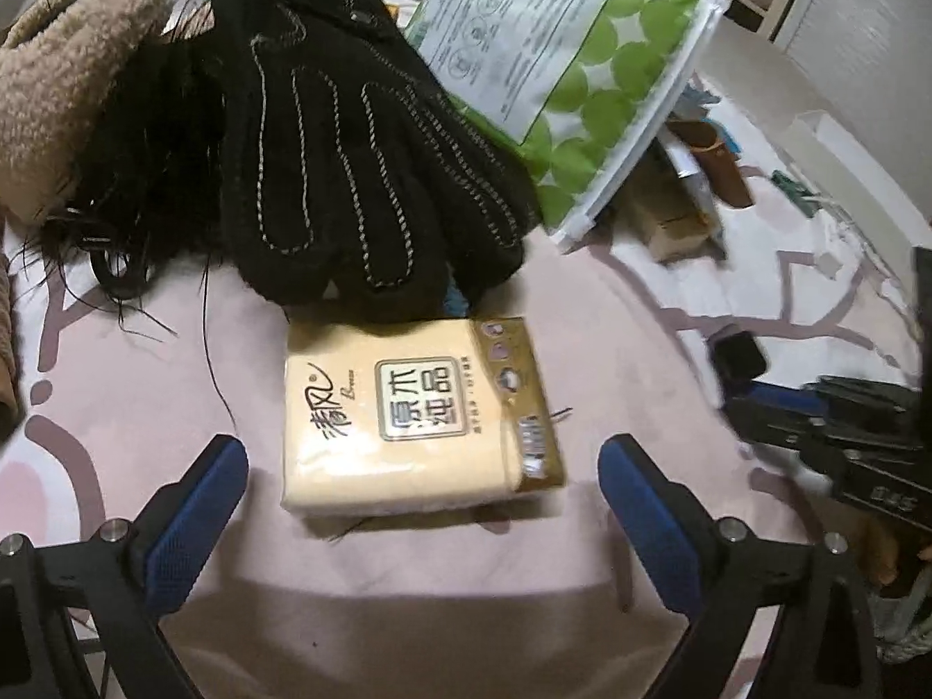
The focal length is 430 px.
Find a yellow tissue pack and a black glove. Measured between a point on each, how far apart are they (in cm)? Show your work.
Yellow tissue pack: pixel (417, 417), depth ≈ 10.7 cm
Black glove: pixel (355, 179), depth ≈ 12.1 cm
Offset across the image ≈ 6.9 cm
Depth offset = 12.1 − 10.7 = 1.4 cm
Distance = √(offset across the image² + depth offset²) = √(6.9² + 1.4²) = 7.0 cm
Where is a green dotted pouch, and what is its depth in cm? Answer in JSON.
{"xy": [571, 66], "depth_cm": 15.0}
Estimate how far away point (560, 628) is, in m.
0.100
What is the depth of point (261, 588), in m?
0.101
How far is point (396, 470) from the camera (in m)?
0.099
